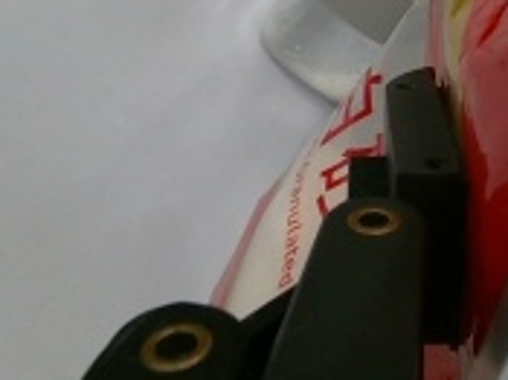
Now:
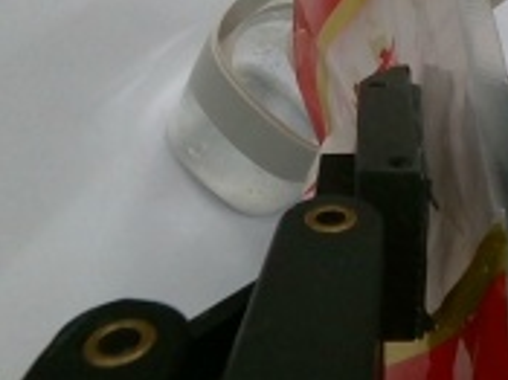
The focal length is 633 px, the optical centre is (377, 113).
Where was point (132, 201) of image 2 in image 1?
[238, 95]
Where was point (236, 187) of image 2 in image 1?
[333, 72]
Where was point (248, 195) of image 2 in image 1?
[346, 80]
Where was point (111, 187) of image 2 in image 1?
[219, 83]
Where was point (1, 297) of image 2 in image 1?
[139, 174]
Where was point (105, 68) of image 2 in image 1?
out of view
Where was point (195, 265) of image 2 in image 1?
[300, 149]
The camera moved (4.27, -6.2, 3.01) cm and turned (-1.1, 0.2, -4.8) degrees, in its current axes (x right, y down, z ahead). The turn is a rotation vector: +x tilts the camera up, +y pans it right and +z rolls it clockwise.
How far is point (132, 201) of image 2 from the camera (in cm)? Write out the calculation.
Same point in image 1: (238, 95)
Lens distortion: small
Without the rotation = (238, 95) rotated by (1.1, -0.2, 4.8) degrees = (238, 71)
Parallax in y = 71 - 201 = -130 px
Pixels from centre = 71 - 113 = -42 px
Depth = (focal length · move down - pixels from centre · move ahead) / parallax = (633 · (-6.2) - (-42) · 3.01) / (-130) = (-3924.6 - (-126.42)) / (-130) = -3798.18 / (-130) = 29.2 cm
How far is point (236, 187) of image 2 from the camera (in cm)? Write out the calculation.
Same point in image 1: (333, 72)
Lens distortion: small
Without the rotation = (333, 72) rotated by (1.1, -0.2, 4.8) degrees = (335, 56)
Parallax in y = 56 - 187 = -131 px
Pixels from centre = 56 - 113 = -57 px
Depth = (focal length · move down - pixels from centre · move ahead) / parallax = (633 · (-6.2) - (-57) · 3.01) / (-131) = (-3924.6 - (-171.57)) / (-131) = -3753.03 / (-131) = 28.6 cm
